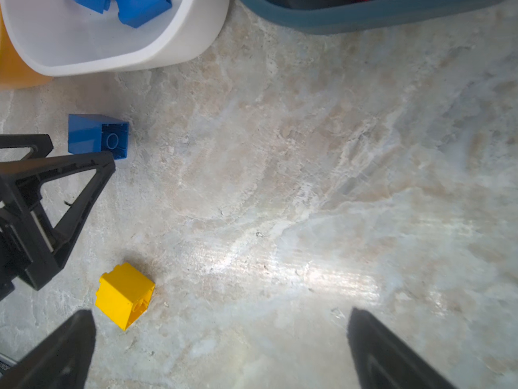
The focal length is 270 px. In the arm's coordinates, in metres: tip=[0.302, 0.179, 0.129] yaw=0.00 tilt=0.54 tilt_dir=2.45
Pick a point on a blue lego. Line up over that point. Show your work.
Blue lego: at (96, 132)
Where the gripper would land: (285, 223)
Gap right in the picture ≈ -0.147 m
Gap up in the picture ≈ 0.063 m
Picture right, in the arm's axes = (cos(yaw), sin(yaw)) = (cos(0.00), sin(0.00)) = (1.000, 0.000)
Picture up, in the arm's axes = (-sin(yaw), cos(yaw)) = (0.000, 1.000)
Move = gap right · picture right + gap up · picture up = -0.147 · (1.000, 0.000) + 0.063 · (0.000, 1.000) = (-0.147, 0.063) m
Goal = tip + move = (0.302, 0.179) + (-0.147, 0.063) = (0.155, 0.242) m
Length of the move = √((-0.147)² + 0.063²) = 0.160 m
Lined up already (within 0.02 m)? 0.160 ≥ 0.02, so no
